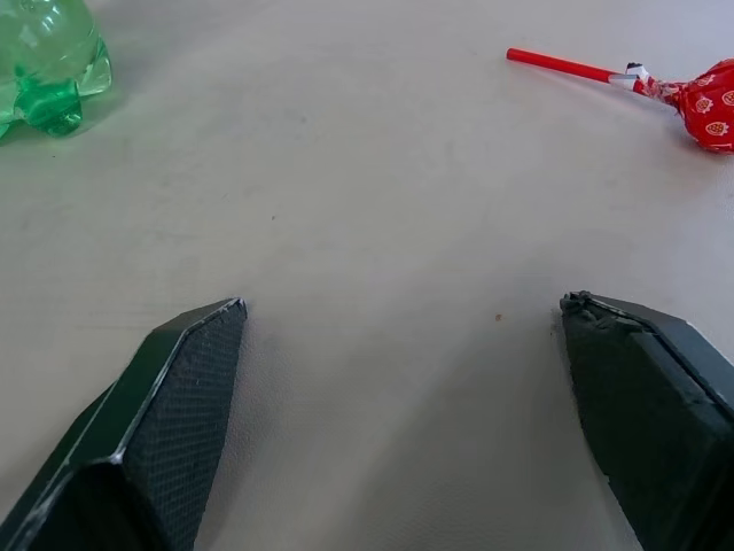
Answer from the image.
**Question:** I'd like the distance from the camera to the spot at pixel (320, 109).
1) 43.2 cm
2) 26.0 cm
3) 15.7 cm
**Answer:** 3)

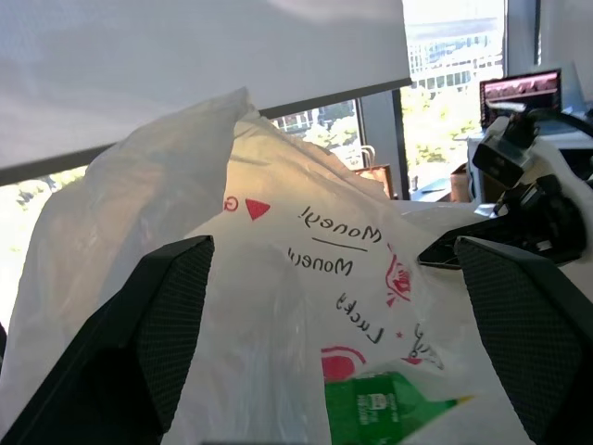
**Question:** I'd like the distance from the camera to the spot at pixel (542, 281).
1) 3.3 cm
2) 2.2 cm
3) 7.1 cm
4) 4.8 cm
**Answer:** 3)

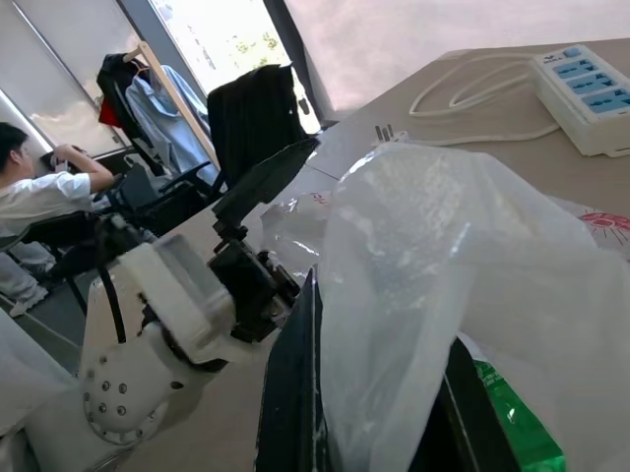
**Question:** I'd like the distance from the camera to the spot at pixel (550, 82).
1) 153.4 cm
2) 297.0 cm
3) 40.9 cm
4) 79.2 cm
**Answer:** 3)

